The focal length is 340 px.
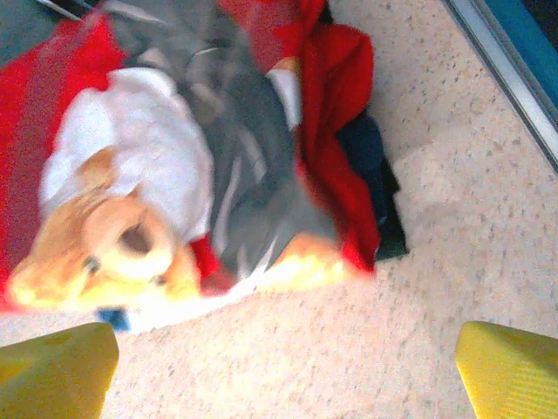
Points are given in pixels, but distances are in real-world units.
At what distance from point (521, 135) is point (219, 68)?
0.170m

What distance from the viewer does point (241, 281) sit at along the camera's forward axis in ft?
0.524

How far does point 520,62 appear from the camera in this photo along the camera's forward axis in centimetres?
19.2

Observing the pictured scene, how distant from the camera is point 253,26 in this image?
0.499ft

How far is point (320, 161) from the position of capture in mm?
143

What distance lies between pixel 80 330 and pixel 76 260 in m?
0.116

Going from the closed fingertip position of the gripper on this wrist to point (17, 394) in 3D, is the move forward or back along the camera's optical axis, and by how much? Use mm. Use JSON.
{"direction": "back", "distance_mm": 31}

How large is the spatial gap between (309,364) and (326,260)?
129 mm

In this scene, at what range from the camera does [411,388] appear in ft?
0.706

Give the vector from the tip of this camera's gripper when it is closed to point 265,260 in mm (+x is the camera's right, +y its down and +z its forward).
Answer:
(-8, -14, 59)

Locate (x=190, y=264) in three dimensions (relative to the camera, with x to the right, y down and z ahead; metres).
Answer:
(-0.044, 0.025, 0.167)

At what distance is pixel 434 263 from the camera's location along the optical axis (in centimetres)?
20.9

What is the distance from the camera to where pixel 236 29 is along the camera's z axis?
0.155 m

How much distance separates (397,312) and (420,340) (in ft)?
0.071

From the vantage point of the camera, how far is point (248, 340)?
26.3cm

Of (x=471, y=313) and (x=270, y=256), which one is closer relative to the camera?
(x=270, y=256)

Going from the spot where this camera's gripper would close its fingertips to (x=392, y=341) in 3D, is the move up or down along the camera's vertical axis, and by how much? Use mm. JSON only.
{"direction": "down", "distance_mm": 49}

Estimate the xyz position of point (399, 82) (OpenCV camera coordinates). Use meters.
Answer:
(0.076, -0.083, 0.217)

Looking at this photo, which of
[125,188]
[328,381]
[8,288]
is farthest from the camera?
[328,381]

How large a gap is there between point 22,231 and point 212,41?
0.517 feet

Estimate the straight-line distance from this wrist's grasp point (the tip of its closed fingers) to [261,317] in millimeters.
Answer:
172

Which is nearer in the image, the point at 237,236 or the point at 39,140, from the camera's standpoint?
the point at 237,236

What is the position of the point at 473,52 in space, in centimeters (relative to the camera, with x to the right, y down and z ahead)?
(11.5, -9.5, 20.0)

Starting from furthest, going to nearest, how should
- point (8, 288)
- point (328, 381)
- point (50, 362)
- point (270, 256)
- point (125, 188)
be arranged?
point (328, 381) → point (8, 288) → point (125, 188) → point (270, 256) → point (50, 362)

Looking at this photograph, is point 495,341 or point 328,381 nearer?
point 495,341

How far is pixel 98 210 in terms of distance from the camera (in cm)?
17.7

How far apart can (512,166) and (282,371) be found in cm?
20.3
